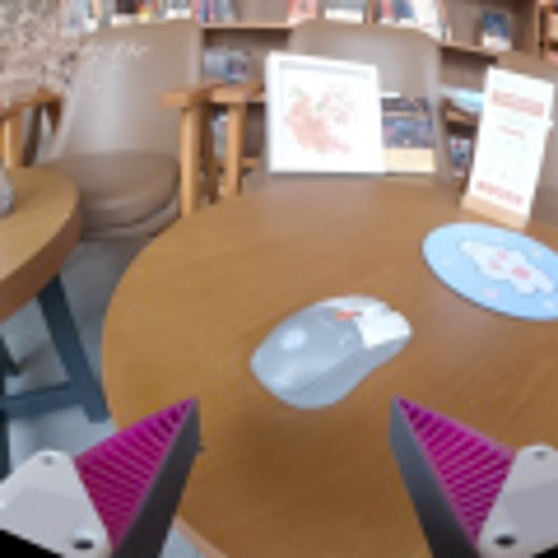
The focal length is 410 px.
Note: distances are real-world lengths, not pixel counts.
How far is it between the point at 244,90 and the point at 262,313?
635mm

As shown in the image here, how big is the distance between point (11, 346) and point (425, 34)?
1500mm

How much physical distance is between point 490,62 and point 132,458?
2461mm

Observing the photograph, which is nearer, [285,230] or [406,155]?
[285,230]

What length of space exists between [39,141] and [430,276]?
56.31 inches

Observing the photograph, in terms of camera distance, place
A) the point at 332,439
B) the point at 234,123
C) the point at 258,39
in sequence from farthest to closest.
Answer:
the point at 258,39, the point at 234,123, the point at 332,439

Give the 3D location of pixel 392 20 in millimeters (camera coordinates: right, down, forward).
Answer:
(527, -1206, 1580)

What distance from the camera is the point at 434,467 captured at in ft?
0.339

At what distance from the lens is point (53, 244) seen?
0.440 m

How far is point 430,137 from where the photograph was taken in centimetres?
97.8

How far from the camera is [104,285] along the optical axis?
129.1cm

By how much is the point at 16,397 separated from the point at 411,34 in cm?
136.3

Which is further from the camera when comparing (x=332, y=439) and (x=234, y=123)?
(x=234, y=123)

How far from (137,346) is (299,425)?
14.1 centimetres

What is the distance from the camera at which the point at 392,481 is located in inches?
8.42

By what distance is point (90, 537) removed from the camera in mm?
68

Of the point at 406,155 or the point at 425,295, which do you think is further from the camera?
the point at 406,155

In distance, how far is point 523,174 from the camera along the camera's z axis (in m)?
0.484

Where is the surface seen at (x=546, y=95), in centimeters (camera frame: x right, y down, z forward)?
(35.2, -23.7, 40.9)

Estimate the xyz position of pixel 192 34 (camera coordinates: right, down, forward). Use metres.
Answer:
(-0.265, -0.715, 1.031)

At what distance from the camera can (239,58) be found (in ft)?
5.804

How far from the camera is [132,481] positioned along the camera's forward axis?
3.84 inches

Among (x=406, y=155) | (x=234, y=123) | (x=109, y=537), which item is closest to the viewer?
(x=109, y=537)
